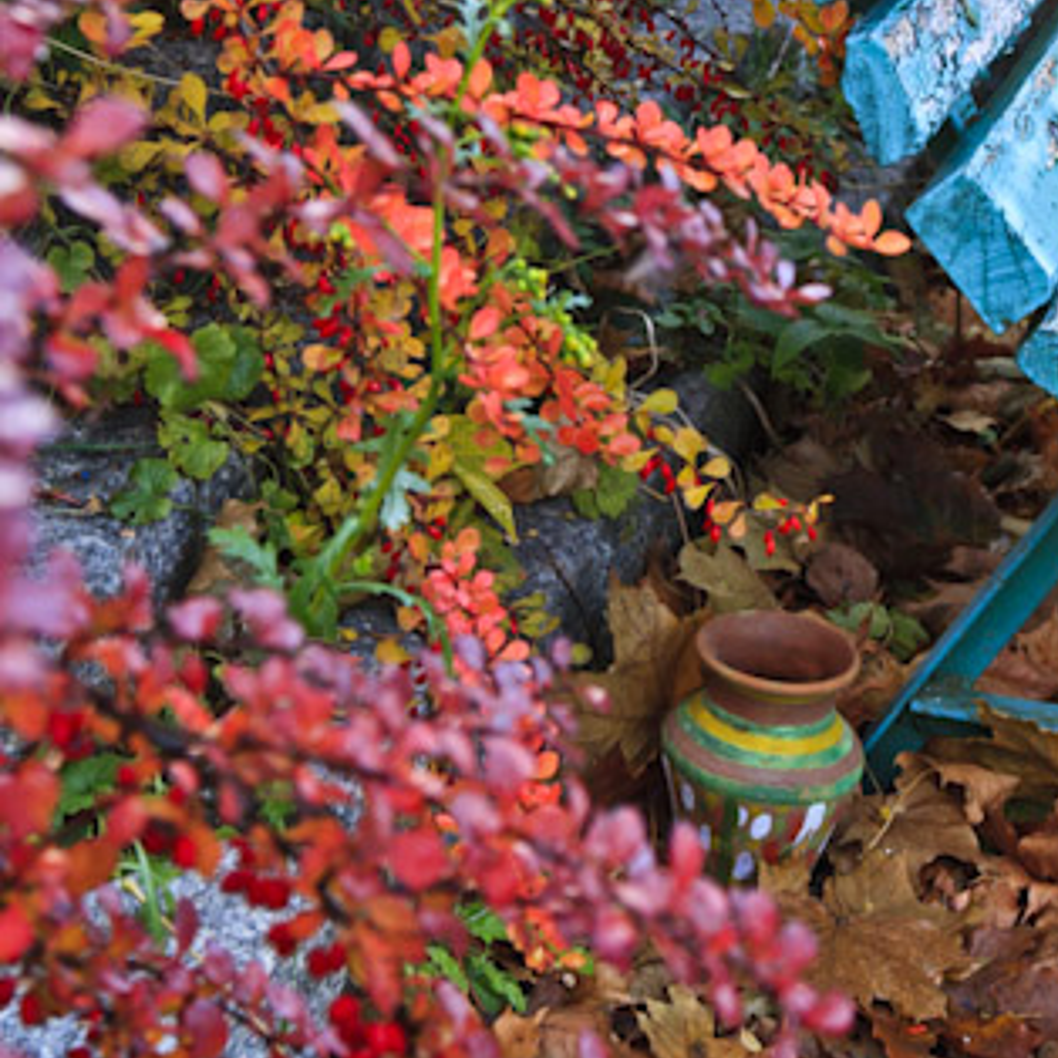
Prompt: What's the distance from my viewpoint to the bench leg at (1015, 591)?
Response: 1.64 m

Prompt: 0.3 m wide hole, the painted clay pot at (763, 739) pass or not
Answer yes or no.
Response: yes

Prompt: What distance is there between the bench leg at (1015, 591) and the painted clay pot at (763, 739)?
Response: 0.21 m

